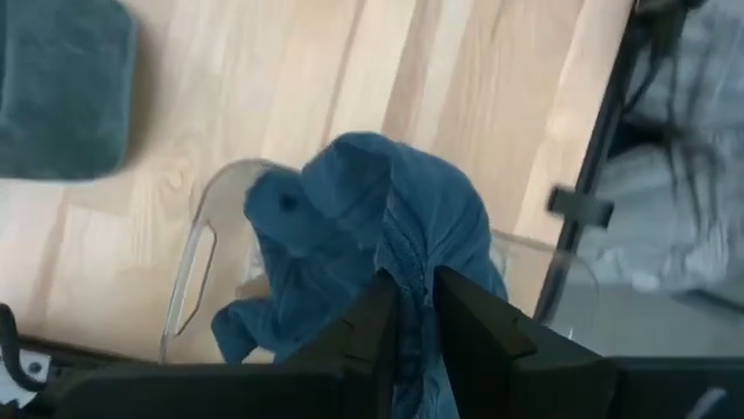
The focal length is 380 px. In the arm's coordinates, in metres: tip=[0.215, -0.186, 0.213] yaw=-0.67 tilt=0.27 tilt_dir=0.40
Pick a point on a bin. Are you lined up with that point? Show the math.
Bin: pixel (192, 274)
Where the gripper would land: (409, 279)
Offset right in the image ≈ -0.138 m
Offset up in the image ≈ -0.056 m
Image right, in the arm's axes = (cos(yaw), sin(yaw)) = (cos(-0.67), sin(-0.67)) = (0.784, -0.621)
Image up, in the arm's axes = (-sin(yaw), cos(yaw)) = (0.621, 0.784)
Move = offset right * image right + offset up * image up = -0.138 * (0.784, -0.621) + (-0.056) * (0.621, 0.784) = (-0.143, 0.042) m
Target = tip + move = (0.215, -0.186) + (-0.143, 0.042) = (0.072, -0.144) m
Distance to move = sqrt((-0.143)^2 + 0.042^2) = 0.149 m
Lined up (within 0.02 m)? 0.149 >= 0.02, so no
